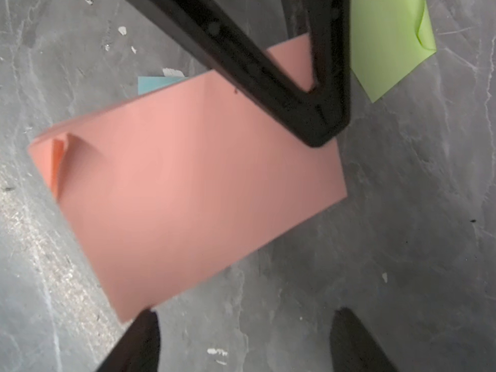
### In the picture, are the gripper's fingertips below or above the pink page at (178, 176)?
The gripper's fingertips appear below the pink page at (178, 176) in the picture.

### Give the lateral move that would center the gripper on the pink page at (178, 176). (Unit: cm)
Something like 1.6 cm to the left.

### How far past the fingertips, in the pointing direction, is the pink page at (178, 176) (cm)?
Approximately 1.4 cm.

